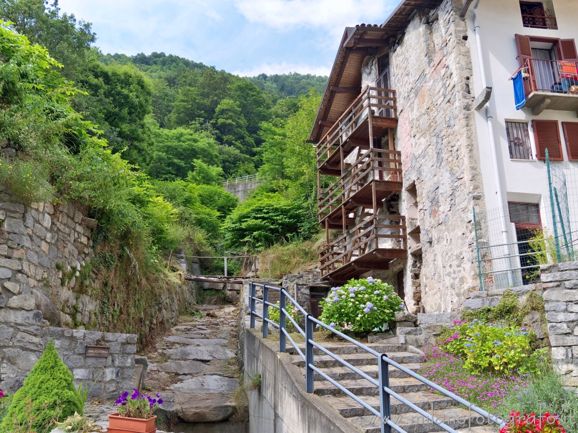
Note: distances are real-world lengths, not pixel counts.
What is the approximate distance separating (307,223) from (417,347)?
54.5 ft

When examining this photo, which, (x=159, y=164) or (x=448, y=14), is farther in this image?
(x=159, y=164)

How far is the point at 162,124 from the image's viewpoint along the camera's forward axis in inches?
1735

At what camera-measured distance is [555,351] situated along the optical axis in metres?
6.09

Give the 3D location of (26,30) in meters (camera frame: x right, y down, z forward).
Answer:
(-11.47, -8.14, 20.41)

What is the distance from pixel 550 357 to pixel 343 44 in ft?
40.3

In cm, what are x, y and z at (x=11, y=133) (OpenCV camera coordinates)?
(-389, -117, 654)

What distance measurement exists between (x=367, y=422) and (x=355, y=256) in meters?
11.8

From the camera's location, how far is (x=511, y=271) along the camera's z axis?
30.6ft

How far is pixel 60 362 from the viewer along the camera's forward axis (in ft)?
15.6

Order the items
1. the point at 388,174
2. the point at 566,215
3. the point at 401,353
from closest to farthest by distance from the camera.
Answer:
the point at 401,353, the point at 566,215, the point at 388,174

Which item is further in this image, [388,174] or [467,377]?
[388,174]

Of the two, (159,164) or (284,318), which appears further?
(159,164)

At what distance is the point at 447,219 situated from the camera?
10.9 metres

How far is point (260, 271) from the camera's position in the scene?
67.7ft

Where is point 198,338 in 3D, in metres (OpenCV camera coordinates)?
(-2.41, 3.25, 12.43)

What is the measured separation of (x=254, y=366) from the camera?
7.40 meters

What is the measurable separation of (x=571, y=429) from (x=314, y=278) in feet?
46.5

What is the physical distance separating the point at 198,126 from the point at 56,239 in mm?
36974

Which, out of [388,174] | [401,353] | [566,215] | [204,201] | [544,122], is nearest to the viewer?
[401,353]

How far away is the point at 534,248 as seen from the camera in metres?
8.59

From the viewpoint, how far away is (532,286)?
7074mm

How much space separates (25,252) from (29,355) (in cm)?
136
